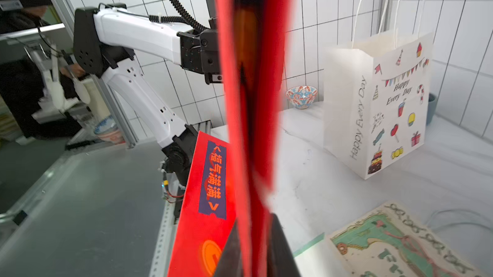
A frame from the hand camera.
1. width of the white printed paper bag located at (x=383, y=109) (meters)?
Looks like 0.242 m.
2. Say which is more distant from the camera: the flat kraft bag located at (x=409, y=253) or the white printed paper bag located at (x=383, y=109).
It's the white printed paper bag.
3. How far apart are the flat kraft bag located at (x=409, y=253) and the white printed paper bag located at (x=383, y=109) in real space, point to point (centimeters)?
About 23.6 cm apart.
